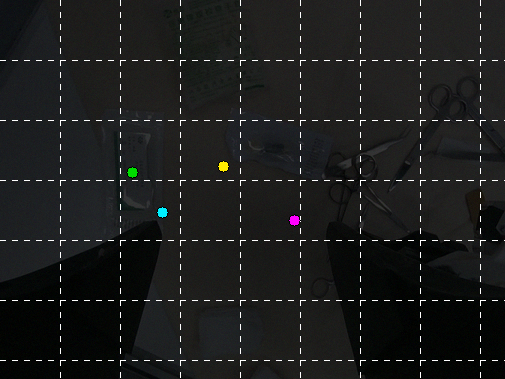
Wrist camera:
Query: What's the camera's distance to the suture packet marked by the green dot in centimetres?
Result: I'd say 31.1 cm.
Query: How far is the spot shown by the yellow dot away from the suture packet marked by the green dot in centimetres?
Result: approx 9.2 cm
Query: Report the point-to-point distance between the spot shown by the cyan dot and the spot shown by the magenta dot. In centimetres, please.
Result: Just about 14.3 cm.
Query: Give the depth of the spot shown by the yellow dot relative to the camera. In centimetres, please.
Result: Around 32.7 cm.
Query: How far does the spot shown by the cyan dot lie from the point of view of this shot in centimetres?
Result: That's 32.6 cm.
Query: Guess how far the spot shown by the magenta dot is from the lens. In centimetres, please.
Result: Somewhere near 34.9 cm.
